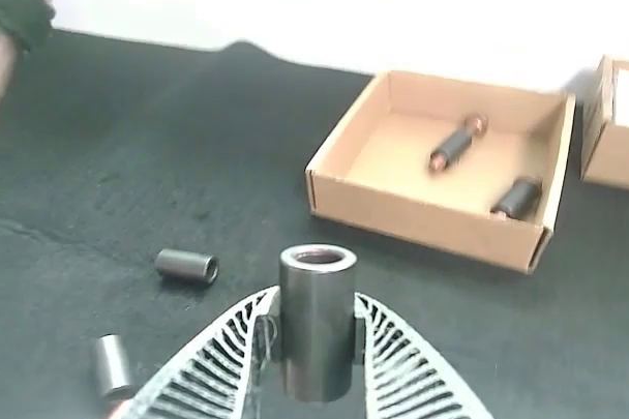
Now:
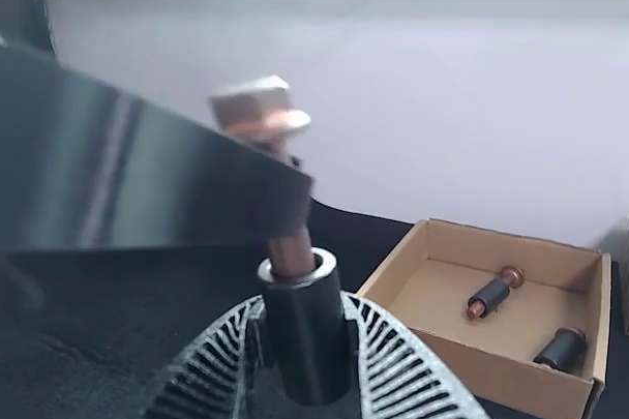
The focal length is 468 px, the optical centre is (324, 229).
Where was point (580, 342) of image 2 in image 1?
[536, 190]
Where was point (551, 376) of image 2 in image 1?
[504, 227]
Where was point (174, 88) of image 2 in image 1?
out of view
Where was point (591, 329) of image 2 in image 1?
[547, 176]
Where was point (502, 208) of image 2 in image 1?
[469, 51]
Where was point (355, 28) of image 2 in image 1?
out of view
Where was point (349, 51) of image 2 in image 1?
out of view
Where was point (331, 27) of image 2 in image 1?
out of view
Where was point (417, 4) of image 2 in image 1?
out of view
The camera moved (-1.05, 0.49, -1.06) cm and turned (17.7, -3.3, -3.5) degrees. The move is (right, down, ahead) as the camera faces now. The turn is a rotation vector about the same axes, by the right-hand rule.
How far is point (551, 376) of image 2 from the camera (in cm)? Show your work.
Same point in image 1: (504, 227)
Lens distortion: small
Without the rotation = (504, 227) rotated by (-17.7, 3.3, 3.5) degrees = (542, 391)
Parallax in y = 391 - 376 = 15 px
Pixels from centre = 391 - 229 = 162 px
Depth = (focal length * move down - pixels from centre * move ahead) / parallax = (468 * 0.49 - 162 * (-1.06)) / 15 = (229.32 - (-171.72)) / 15 = 401.04 / 15 = 26.7 cm
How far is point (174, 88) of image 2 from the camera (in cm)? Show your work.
Same point in image 1: out of view, so can't triangulate
Depth by eye: about 57.1 cm
